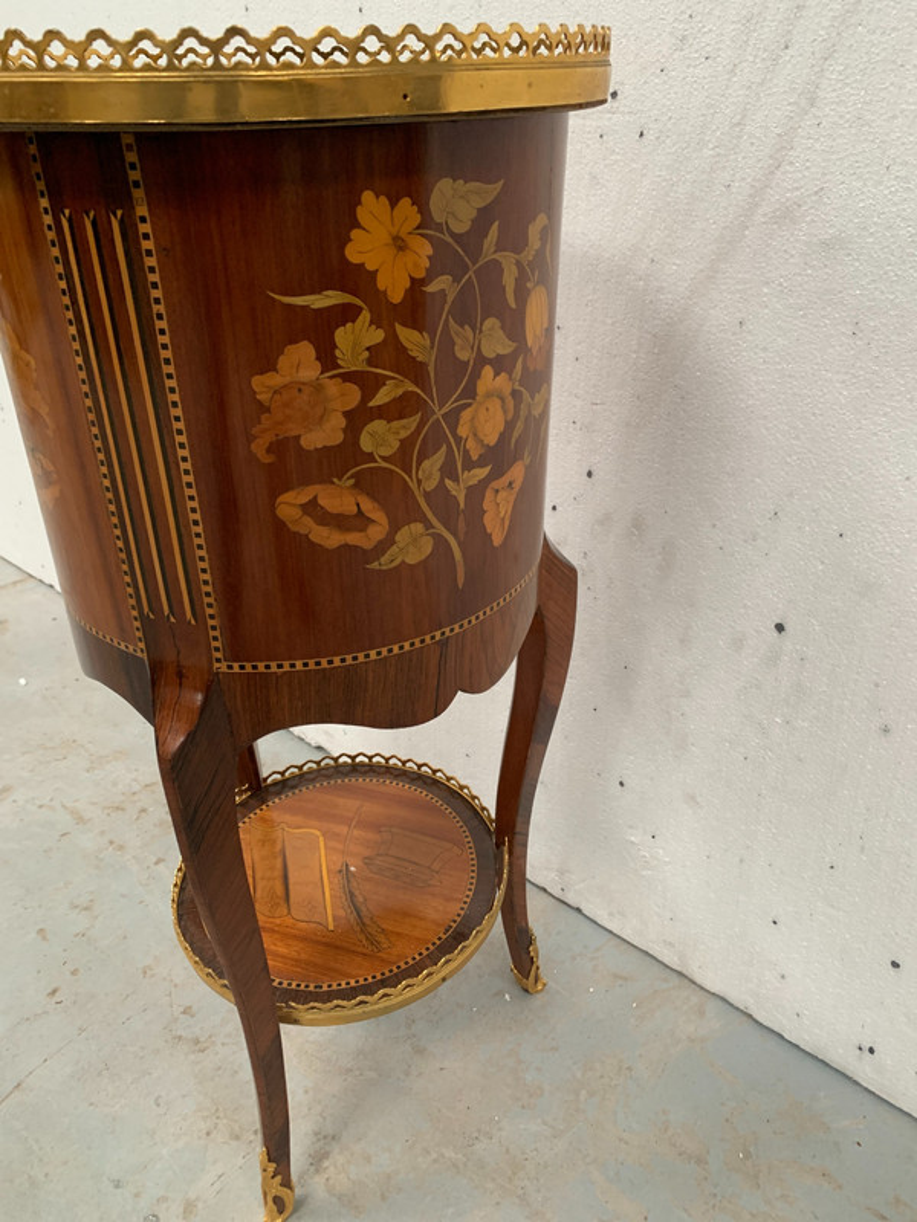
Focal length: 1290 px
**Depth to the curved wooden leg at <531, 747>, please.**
Approximately 99.6 centimetres.

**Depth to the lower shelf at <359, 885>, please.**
Approximately 104.8 centimetres.

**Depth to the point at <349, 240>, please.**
Approximately 65.5 centimetres.

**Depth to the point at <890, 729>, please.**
Approximately 93.5 centimetres.

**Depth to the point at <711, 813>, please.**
Approximately 107.6 centimetres.

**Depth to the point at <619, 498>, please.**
Approximately 102.4 centimetres.

